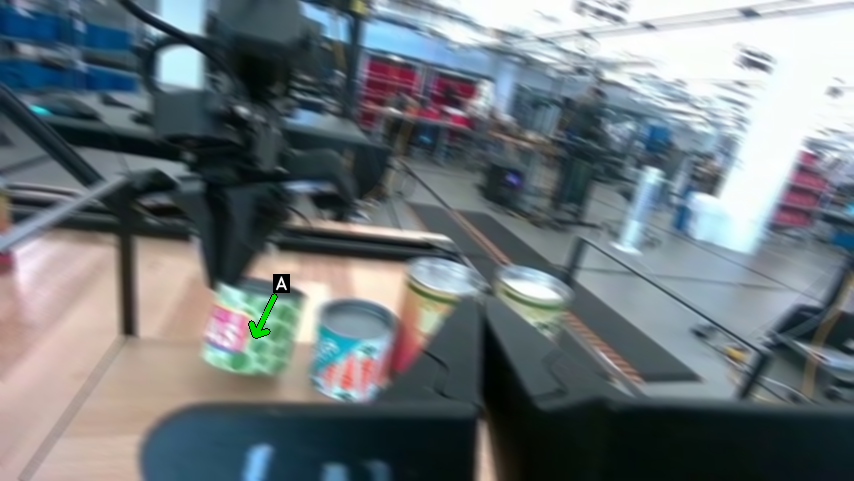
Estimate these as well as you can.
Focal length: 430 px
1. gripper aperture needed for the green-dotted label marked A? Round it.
around 6 cm
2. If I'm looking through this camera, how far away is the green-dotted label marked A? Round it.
around 31 cm
